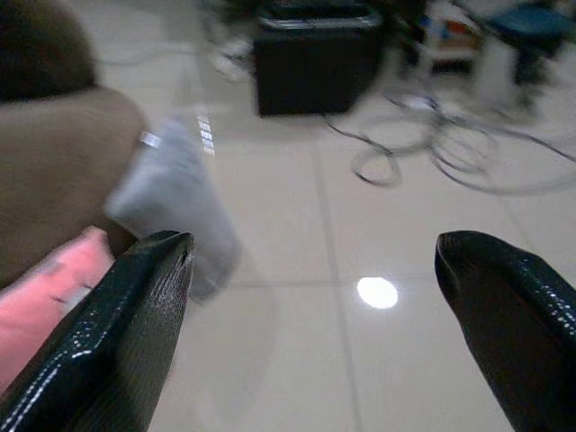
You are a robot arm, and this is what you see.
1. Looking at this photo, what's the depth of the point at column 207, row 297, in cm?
Depth: 87.6 cm.
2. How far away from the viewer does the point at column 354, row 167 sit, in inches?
Somewhere near 48.3 in.
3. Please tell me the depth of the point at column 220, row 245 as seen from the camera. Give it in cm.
It's roughly 83.8 cm from the lens.
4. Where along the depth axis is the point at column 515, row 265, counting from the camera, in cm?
About 7.4 cm.
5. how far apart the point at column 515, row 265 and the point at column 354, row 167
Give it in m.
About 1.179 m apart.
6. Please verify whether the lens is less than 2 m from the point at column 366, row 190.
yes
